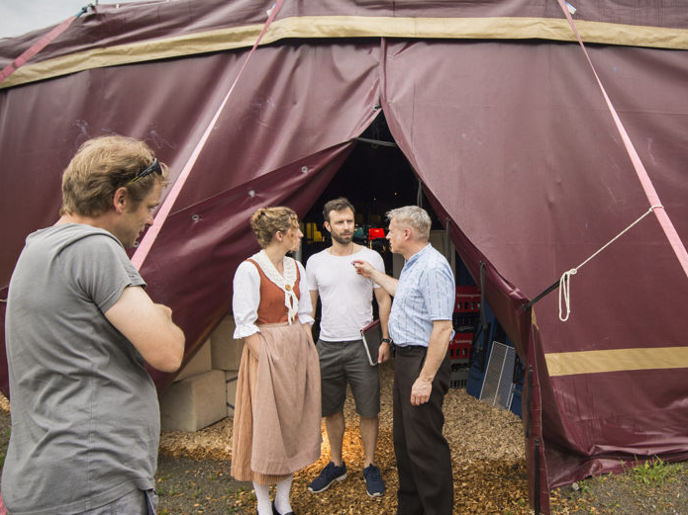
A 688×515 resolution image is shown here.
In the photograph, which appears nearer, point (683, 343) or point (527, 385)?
point (527, 385)

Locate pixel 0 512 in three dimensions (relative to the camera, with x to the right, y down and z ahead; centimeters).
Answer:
(-112, 83, 172)

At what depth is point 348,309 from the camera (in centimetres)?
291

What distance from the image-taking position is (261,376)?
98.8 inches

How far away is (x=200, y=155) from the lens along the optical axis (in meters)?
3.23

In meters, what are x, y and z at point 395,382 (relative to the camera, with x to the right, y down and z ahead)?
(0.27, 0.65, 2.58)

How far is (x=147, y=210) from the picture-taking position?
4.39 ft

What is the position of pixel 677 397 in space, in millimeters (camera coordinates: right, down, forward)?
(2231, 939, 3177)

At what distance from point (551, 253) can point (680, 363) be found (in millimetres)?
1176

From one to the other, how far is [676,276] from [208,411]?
3.44 meters

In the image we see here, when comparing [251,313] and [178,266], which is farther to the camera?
[178,266]

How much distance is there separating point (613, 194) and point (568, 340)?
3.29 ft

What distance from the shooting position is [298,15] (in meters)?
3.29

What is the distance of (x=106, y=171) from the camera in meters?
1.20

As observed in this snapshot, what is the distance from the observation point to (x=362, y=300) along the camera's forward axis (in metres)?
2.94

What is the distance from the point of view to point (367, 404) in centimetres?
294

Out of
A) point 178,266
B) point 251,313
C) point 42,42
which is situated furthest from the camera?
point 42,42

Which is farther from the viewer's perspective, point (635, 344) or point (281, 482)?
point (635, 344)

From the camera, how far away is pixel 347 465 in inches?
129

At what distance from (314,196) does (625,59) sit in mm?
2292

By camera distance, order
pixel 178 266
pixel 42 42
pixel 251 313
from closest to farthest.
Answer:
pixel 251 313
pixel 178 266
pixel 42 42

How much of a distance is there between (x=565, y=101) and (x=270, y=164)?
1.97 meters

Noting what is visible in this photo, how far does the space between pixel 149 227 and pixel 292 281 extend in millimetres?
824
